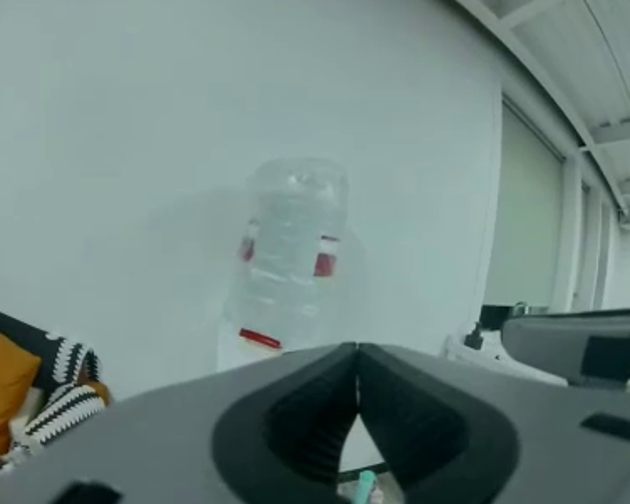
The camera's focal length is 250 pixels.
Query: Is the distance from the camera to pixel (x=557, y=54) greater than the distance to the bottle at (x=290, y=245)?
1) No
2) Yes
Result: 2
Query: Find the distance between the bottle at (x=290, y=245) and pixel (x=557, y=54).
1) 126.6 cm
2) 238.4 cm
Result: 2
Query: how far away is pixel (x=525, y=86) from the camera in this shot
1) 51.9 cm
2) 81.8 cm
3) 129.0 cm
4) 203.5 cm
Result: 3
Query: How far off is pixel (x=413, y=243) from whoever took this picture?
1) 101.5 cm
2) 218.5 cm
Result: 1
